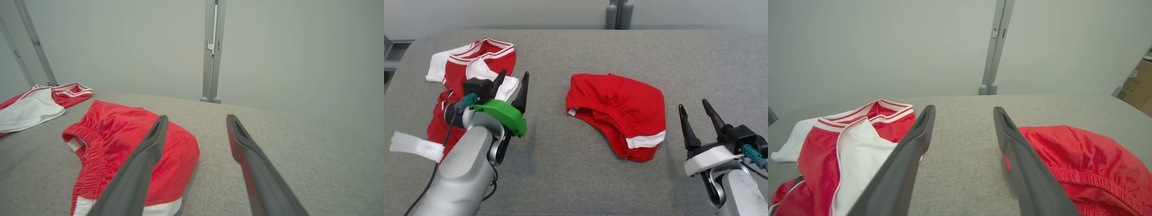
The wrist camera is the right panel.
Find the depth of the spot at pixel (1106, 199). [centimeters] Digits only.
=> 16.2
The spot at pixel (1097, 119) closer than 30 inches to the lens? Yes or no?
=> yes
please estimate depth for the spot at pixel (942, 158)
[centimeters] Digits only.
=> 24.1
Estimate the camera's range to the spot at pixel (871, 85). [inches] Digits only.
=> 23.7
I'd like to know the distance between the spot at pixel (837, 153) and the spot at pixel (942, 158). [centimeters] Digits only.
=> 14.6
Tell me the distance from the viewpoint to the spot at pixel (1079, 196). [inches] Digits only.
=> 6.8
